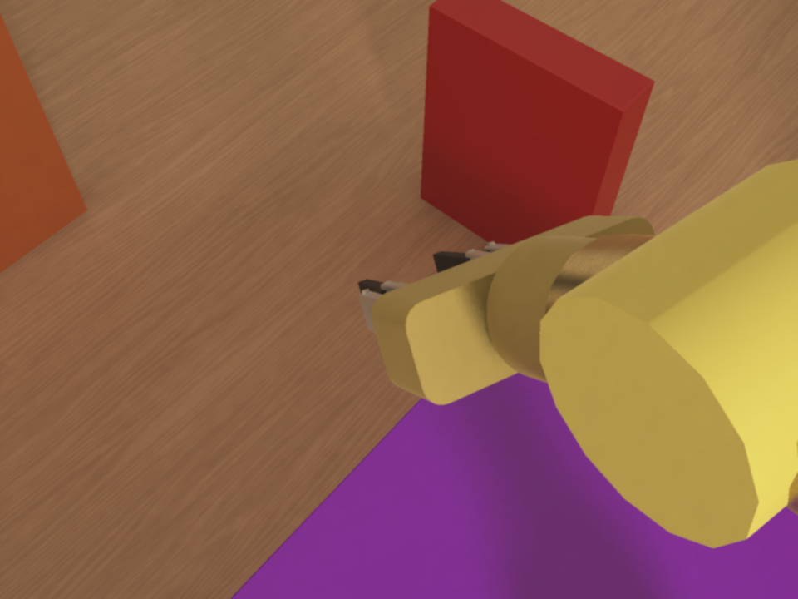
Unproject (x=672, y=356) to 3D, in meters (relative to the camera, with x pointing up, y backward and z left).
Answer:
(-0.017, -0.254, -0.081)

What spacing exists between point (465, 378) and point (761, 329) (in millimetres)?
171

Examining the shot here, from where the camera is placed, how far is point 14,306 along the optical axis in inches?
70.16

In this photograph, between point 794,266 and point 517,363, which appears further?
point 517,363

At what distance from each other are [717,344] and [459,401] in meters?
0.70

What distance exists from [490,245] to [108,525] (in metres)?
1.22

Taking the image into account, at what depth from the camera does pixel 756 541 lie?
86.0cm

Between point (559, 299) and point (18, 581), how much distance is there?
4.752ft

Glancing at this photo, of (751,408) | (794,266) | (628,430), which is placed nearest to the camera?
(751,408)

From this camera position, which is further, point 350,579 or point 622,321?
point 350,579

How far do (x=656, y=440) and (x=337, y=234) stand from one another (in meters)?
1.64

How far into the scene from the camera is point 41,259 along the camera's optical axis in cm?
185.0

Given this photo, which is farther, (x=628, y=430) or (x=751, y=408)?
(x=628, y=430)

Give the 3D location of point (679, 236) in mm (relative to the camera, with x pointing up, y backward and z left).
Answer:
(21, -293, -95)

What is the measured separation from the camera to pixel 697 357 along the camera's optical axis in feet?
0.82

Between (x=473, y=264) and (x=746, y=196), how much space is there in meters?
0.16

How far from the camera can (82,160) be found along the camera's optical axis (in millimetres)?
2013

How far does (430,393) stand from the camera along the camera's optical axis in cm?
39.9

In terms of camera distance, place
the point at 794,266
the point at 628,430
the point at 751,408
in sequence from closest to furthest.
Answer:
the point at 751,408 → the point at 794,266 → the point at 628,430

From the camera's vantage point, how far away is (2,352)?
5.645 feet

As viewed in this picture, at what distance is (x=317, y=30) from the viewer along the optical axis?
7.484 feet

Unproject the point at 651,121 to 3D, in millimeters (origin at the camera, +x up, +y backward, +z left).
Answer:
(433, -2104, -613)

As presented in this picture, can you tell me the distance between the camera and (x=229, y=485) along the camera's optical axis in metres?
1.57
